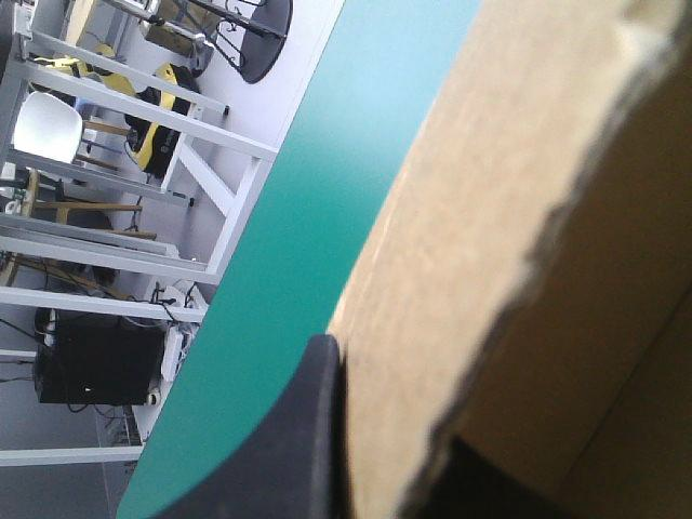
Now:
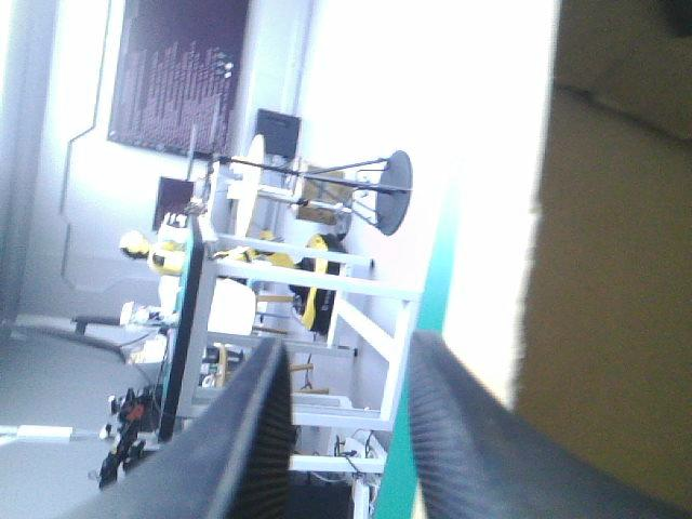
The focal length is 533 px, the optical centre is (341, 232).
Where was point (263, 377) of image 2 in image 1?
on the gripper
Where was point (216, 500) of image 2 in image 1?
on the gripper
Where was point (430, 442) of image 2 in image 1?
on the gripper
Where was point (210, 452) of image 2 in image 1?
on the gripper
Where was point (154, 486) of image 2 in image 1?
on the gripper
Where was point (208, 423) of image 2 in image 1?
on the gripper
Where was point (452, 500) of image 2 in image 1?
on the gripper
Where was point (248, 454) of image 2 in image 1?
on the gripper
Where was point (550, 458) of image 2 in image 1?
on the gripper
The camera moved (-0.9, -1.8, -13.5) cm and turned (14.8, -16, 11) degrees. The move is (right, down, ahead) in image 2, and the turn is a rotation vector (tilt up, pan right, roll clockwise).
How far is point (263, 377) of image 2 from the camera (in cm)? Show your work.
Match in image 1: it moves with the camera, so can't triangulate
Depth by eye ≈ 9.5 cm
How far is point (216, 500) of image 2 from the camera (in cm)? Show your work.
Match in image 1: it moves with the camera, so can't triangulate
Depth by eye ≈ 6.2 cm
